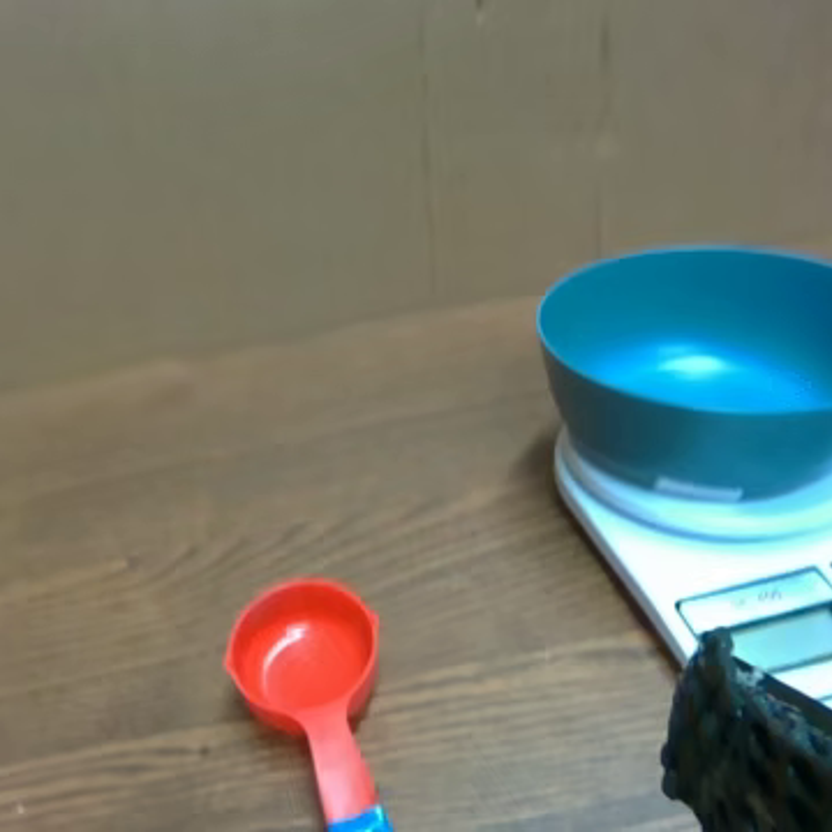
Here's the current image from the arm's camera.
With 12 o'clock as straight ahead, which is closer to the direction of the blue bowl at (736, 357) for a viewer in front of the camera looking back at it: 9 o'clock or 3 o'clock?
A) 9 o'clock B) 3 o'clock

A

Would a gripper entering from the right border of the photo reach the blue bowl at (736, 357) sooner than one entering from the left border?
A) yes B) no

A

